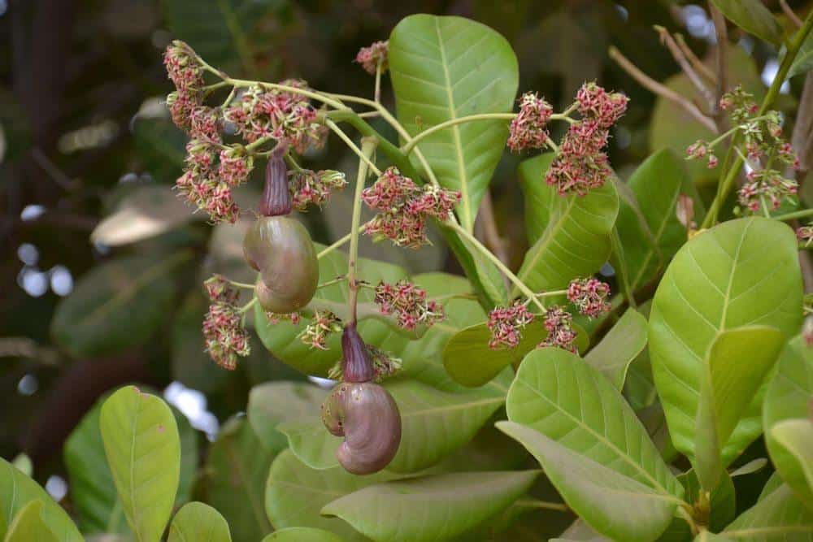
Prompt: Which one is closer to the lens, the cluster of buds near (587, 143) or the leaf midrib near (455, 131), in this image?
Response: The cluster of buds

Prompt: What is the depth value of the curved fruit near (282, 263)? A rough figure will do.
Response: 21 in

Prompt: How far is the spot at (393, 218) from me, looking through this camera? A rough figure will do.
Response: 22 in

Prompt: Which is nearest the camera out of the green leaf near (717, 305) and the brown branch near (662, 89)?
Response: The green leaf

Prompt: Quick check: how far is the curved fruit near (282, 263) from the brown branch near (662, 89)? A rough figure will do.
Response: 12 in

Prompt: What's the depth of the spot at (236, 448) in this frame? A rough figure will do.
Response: 31 in

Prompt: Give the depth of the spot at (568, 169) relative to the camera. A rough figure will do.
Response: 23 in

